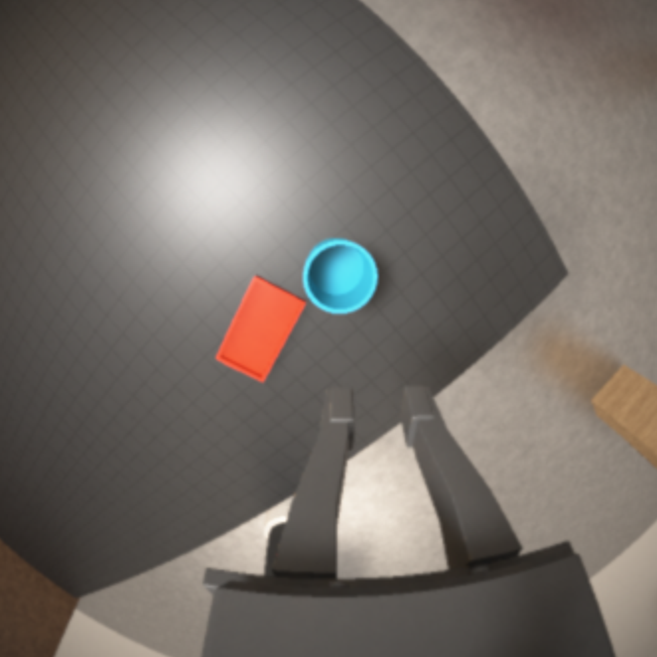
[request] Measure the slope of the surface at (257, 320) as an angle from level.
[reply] About 0 degrees.
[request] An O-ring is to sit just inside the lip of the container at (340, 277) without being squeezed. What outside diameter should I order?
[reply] About 5.7 cm.
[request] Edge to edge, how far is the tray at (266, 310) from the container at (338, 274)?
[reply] About 1.5 cm.
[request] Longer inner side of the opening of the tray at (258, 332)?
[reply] About 9.4 cm.
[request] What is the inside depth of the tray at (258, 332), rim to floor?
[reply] About 0.8 cm.
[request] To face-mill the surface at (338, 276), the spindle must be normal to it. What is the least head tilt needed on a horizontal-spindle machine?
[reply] About 90 degrees.
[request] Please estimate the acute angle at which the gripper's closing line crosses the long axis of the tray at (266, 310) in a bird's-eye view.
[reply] About 60 degrees.
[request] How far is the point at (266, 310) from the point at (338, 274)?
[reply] About 8.2 cm.
